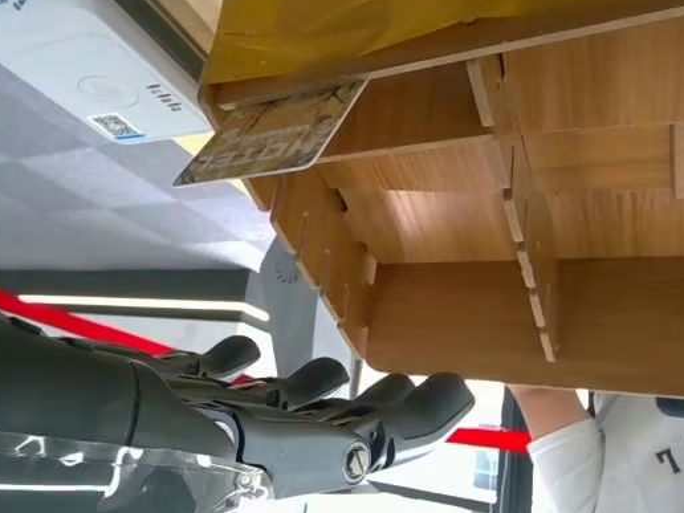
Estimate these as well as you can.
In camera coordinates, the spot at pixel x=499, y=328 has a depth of 0.3m.
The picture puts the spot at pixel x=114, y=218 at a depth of 2.9m.
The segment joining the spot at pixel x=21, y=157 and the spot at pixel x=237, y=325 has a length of 1.6m.
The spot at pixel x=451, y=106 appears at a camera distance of 0.2m.
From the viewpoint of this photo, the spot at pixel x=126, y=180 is 2.4m away.
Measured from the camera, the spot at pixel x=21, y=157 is 2.3m away.
